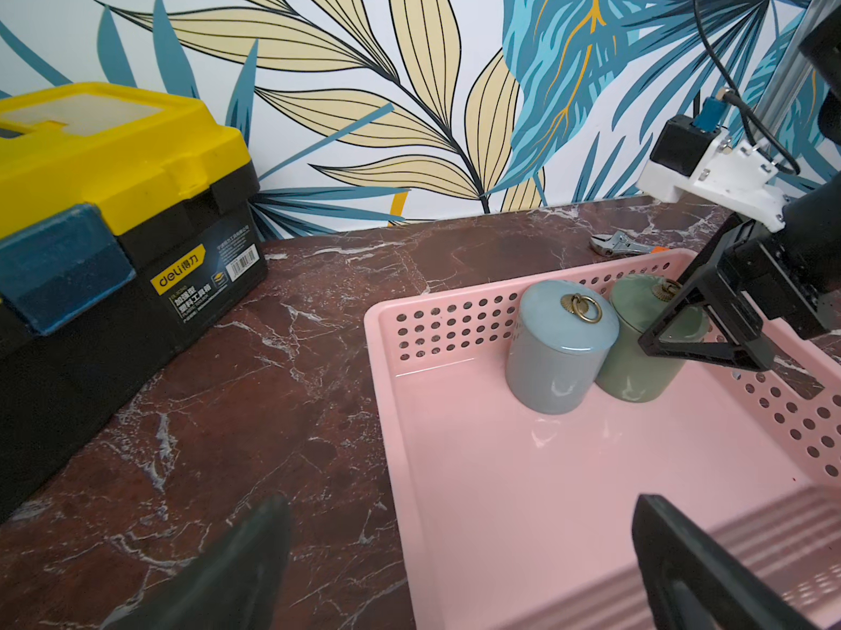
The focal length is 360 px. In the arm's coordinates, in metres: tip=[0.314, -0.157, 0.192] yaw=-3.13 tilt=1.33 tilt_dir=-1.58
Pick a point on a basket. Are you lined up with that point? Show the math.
Basket: at (818, 485)
Going straight down, the gripper lands at: (441, 609)
Offset right in the image ≈ 0.303 m
Offset up in the image ≈ 0.092 m
Image right, in the arm's axes = (cos(yaw), sin(yaw)) = (cos(-3.13), sin(-3.13)) = (-1.000, -0.012)
Image up, in the arm's axes = (-sin(yaw), cos(yaw)) = (0.012, -1.000)
Move = offset right * image right + offset up * image up = 0.303 * (-1.000, -0.012) + 0.092 * (0.012, -1.000) = (-0.302, -0.096) m
Goal = tip + move = (0.314, -0.157) + (-0.302, -0.096) = (0.012, -0.253) m
Distance to move = sqrt((-0.302)^2 + (-0.096)^2) = 0.317 m
Lined up (within 0.02 m)? 0.317 >= 0.02, so no
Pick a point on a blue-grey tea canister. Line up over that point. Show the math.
Blue-grey tea canister: at (567, 331)
Going straight down, the gripper lands at: (441, 609)
Offset right in the image ≈ 0.087 m
Offset up in the image ≈ 0.155 m
Image right, in the arm's axes = (cos(yaw), sin(yaw)) = (cos(-3.13), sin(-3.13)) = (-1.000, -0.012)
Image up, in the arm's axes = (-sin(yaw), cos(yaw)) = (0.012, -1.000)
Move = offset right * image right + offset up * image up = 0.087 * (-1.000, -0.012) + 0.155 * (0.012, -1.000) = (-0.085, -0.156) m
Goal = tip + move = (0.314, -0.157) + (-0.085, -0.156) = (0.229, -0.313) m
Distance to move = sqrt((-0.085)^2 + (-0.156)^2) = 0.178 m
Lined up before moving (within 0.02 m)? 0.178 >= 0.02, so no
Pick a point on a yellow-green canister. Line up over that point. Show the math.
Yellow-green canister: at (635, 376)
Going straight down, the gripper lands at: (441, 609)
Offset right in the image ≈ 0.165 m
Offset up in the image ≈ 0.162 m
Image right, in the arm's axes = (cos(yaw), sin(yaw)) = (cos(-3.13), sin(-3.13)) = (-1.000, -0.012)
Image up, in the arm's axes = (-sin(yaw), cos(yaw)) = (0.012, -1.000)
Move = offset right * image right + offset up * image up = 0.165 * (-1.000, -0.012) + 0.162 * (0.012, -1.000) = (-0.163, -0.164) m
Goal = tip + move = (0.314, -0.157) + (-0.163, -0.164) = (0.151, -0.321) m
Distance to move = sqrt((-0.163)^2 + (-0.164)^2) = 0.231 m
Lined up before moving (within 0.02 m)? 0.231 >= 0.02, so no
